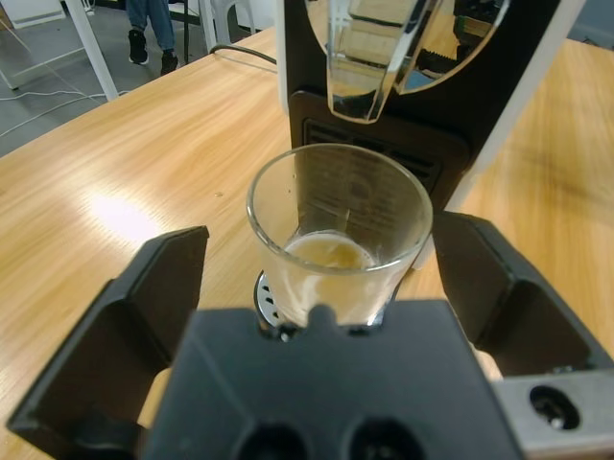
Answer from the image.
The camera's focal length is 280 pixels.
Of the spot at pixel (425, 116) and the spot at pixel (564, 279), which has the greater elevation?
The spot at pixel (425, 116)
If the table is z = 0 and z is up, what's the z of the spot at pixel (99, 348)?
11.4 cm
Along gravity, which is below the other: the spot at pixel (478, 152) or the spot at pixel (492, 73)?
The spot at pixel (478, 152)
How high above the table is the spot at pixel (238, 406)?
13.3 cm
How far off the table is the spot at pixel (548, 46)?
15.6 cm
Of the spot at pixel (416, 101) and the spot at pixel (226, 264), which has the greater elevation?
The spot at pixel (416, 101)
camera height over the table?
18.3 cm
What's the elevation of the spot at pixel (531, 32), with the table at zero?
15.9 cm
